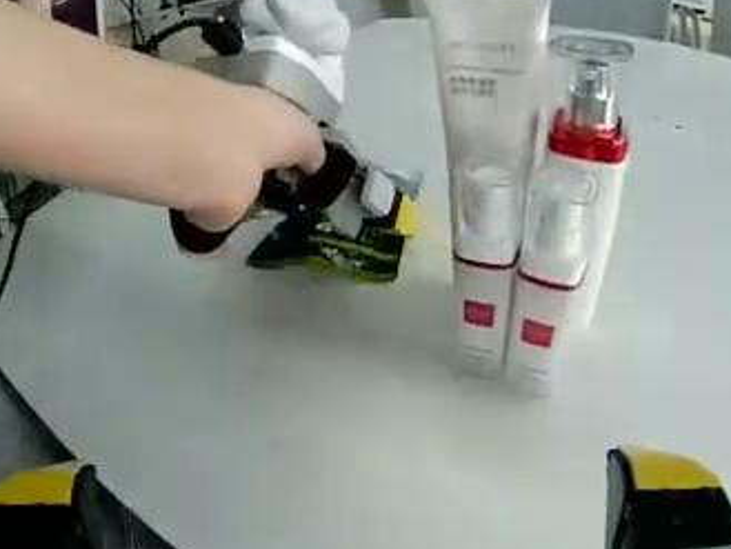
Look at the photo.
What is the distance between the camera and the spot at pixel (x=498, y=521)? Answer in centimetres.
18.6 cm
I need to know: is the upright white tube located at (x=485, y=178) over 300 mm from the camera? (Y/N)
N
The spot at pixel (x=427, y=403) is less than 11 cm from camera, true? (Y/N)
N
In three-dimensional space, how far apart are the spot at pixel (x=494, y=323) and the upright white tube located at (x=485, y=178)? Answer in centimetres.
7.1 cm
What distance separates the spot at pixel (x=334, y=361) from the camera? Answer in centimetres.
27.4 cm
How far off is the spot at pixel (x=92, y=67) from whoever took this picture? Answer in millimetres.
143 mm
